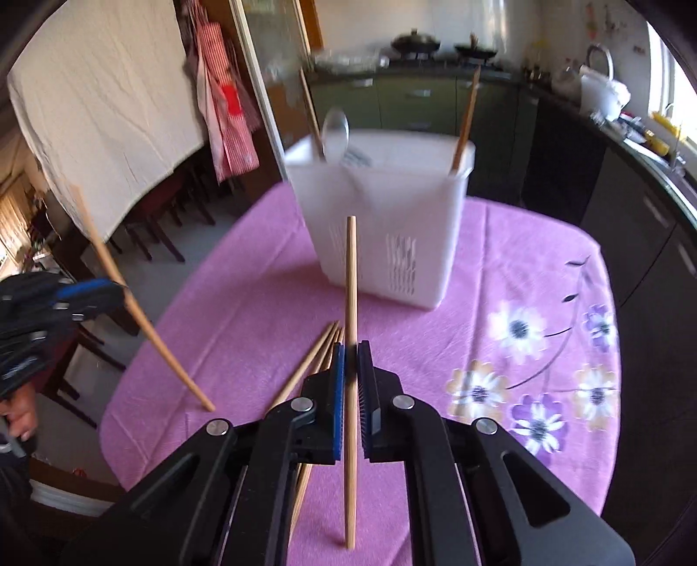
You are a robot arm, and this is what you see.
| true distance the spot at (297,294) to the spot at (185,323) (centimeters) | 15.9 |
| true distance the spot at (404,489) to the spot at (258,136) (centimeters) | 128.8 |
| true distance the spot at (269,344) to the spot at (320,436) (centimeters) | 21.1 |
